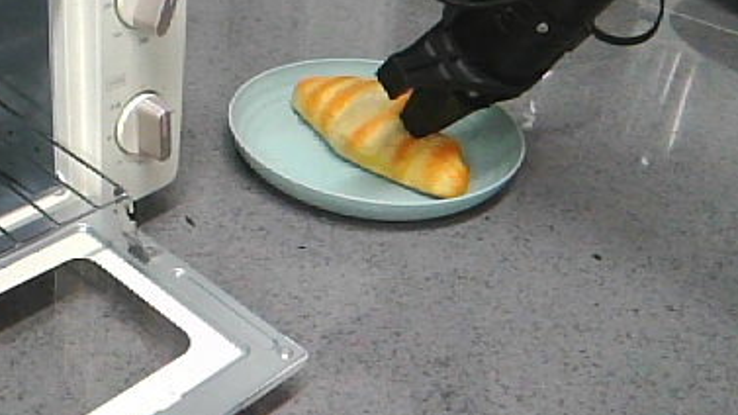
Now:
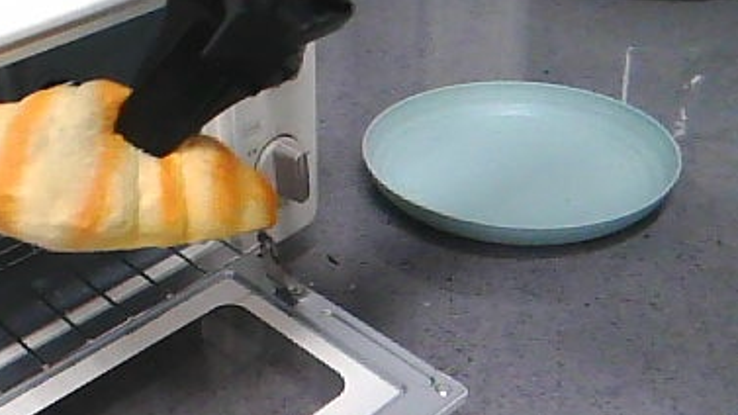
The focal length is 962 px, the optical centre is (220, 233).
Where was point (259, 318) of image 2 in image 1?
[110, 273]
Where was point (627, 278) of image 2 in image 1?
[466, 257]
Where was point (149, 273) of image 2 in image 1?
[0, 222]
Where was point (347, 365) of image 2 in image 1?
[194, 324]
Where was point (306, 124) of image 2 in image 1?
[172, 83]
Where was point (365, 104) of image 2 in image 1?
[234, 70]
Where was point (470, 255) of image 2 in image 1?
[323, 225]
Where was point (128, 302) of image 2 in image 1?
out of view
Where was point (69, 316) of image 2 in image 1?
out of view
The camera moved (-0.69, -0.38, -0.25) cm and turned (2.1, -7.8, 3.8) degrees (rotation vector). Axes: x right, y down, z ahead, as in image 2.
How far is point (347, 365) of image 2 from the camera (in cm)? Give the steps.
In image 1: (194, 324)
Lens distortion: small
Without the rotation = (194, 324) rotated by (-2.1, 7.8, -3.8) degrees = (333, 358)
Parallax in x = 333 - 347 = -14 px
Pixels from centre = 333 - 220 = 113 px
Depth = (focal length * move right - pixels from centre * move ahead) / parallax = (962 * (-0.69) - 113 * (-0.25)) / (-14) = (-663.78 - (-28.25)) / (-14) = -635.53 / (-14) = 45.4 cm
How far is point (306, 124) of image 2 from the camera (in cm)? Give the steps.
In image 1: (172, 83)
Lens distortion: small
Without the rotation = (172, 83) rotated by (-2.1, 7.8, -3.8) degrees = (294, 118)
Parallax in x = 294 - 306 = -12 px
Pixels from centre = 294 - 220 = 74 px
Depth = (focal length * move right - pixels from centre * move ahead) / parallax = (962 * (-0.69) - 74 * (-0.25)) / (-12) = (-663.78 - (-18.5)) / (-12) = -645.28 / (-12) = 53.8 cm
